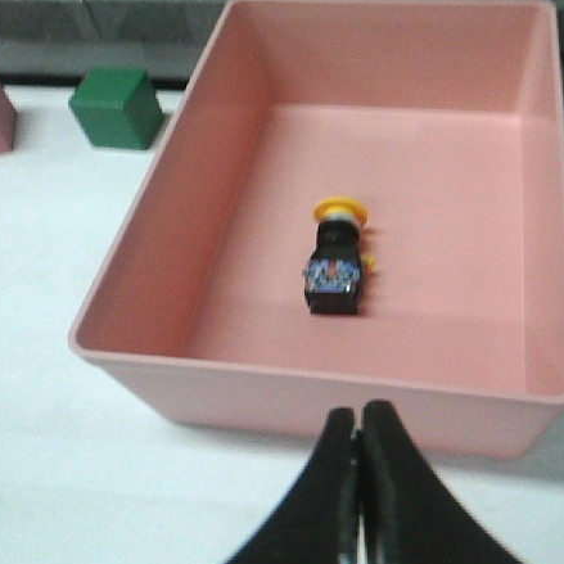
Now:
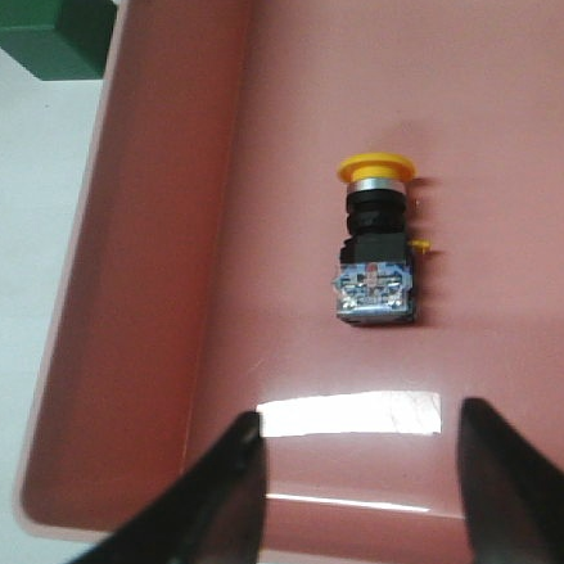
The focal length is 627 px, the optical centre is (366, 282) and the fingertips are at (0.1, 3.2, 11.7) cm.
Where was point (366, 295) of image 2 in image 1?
[326, 282]
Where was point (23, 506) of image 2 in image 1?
[77, 339]
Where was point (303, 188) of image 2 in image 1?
[286, 228]
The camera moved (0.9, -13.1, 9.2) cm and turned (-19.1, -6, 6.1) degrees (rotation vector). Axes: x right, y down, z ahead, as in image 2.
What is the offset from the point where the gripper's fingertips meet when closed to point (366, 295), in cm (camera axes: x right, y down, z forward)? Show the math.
Match in image 1: (326, 282)
Lens distortion: small
With the camera's turn undone = (326, 282) rotated by (19.1, 6, -6.1) degrees = (380, 66)
Shift in y = 66 - 295 = -229 px
Pixels from centre = 66 - 282 = -216 px
Depth = (focal length * move down - pixels from centre * move ahead) / shift = (627 * (-13.1) - (-216) * 9.2) / (-229) = (-8213.7 - (-1987.2)) / (-229) = -6226.5 / (-229) = 27.2 cm
Right of the camera = (x - centre x) * depth / focal length = (366 - 366) * 27.2 / 627 = 0.0 cm
Down from the camera = (y - centre y) * depth / focal length = (295 - 282) * 27.2 / 627 = 0.6 cm
From the fingertips = (right, down, depth) - fingertips = (0.0, 0.6, 27.2) - (0.1, 3.2, 11.7) = (-0.1, -2.6, 15.5) cm
Between the fingers? no
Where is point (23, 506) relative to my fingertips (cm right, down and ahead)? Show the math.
Match in image 1: (77, 339)
Lens distortion: small
With the camera's turn undone = (77, 339) rotated by (19.1, 6, -6.1) degrees = (146, 156)
Shift in y = 156 - 506 = -350 px
Pixels from centre = 156 - 282 = -126 px
Depth = (focal length * move down - pixels from centre * move ahead) / shift = (627 * (-13.1) - (-126) * 9.2) / (-350) = (-8213.7 - (-1159.2)) / (-350) = -7054.5 / (-350) = 20.2 cm
Right of the camera: about -10.9 cm
Down from the camera: about 7.1 cm
From the fingertips = (right, down, depth) - fingertips = (-10.9, 7.1, 20.2) - (0.1, 3.2, 11.7) = (-11.0, 3.9, 8.5) cm
Between the fingers? no
